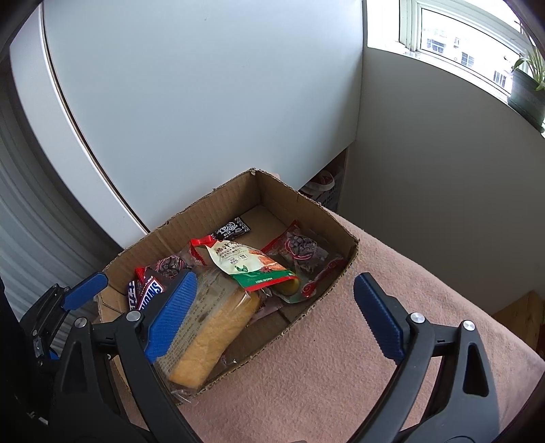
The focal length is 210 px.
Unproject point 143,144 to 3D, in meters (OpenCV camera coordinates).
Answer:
(-0.154, -0.085, 0.205)

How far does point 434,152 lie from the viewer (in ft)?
1.46

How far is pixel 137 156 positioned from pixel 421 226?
2.660 ft

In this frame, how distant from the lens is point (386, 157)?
1.923ft

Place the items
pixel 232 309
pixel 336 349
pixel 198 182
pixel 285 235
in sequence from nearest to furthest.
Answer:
pixel 232 309
pixel 336 349
pixel 285 235
pixel 198 182

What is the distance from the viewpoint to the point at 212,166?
30.6cm

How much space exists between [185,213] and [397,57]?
1.973ft

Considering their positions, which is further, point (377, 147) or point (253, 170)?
point (377, 147)

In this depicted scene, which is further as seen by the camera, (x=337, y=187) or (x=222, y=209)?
(x=337, y=187)

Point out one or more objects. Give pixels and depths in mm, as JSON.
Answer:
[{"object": "white panel", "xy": [204, 102], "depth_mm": 237}, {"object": "bagged bread loaf", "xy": [211, 324], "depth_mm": 152}, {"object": "cardboard box", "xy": [218, 204], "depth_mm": 286}]

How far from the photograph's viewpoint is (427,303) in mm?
197

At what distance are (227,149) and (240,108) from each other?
0.07 meters

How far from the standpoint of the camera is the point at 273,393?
0.536 ft

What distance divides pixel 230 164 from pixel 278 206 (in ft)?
0.37

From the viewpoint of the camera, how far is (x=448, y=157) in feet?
1.36

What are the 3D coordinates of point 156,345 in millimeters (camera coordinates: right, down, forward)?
(-47, 52, 63)

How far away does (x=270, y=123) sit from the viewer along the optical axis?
1.143 feet

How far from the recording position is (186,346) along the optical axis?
13.9cm
